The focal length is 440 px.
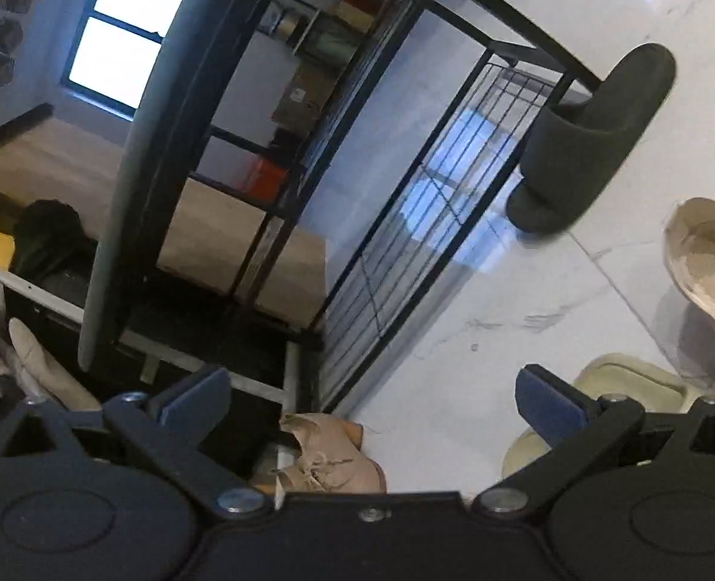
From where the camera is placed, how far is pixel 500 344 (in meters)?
0.503

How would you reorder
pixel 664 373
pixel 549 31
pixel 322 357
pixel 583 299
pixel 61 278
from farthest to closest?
pixel 322 357
pixel 61 278
pixel 549 31
pixel 583 299
pixel 664 373

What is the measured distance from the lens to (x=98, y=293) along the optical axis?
1.890 feet

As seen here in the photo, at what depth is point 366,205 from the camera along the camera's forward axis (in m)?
1.207

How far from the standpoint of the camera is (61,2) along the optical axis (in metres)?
1.954

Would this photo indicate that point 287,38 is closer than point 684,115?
No

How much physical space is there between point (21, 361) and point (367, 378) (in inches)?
26.05

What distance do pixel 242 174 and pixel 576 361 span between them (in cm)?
277.0

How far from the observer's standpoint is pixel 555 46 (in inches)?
17.07

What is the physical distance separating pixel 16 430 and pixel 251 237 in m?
1.205

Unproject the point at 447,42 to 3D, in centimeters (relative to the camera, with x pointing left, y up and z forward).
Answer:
(-25.7, 71.3, 112.2)

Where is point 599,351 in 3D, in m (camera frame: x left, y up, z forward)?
(-0.223, -0.060, 0.367)

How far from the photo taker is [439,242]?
74.0 cm

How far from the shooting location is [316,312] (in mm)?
1148

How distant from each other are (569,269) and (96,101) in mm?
3250

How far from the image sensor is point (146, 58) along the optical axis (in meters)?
2.479

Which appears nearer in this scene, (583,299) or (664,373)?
(664,373)

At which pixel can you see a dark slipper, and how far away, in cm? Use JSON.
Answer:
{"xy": [589, 147], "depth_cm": 40.8}
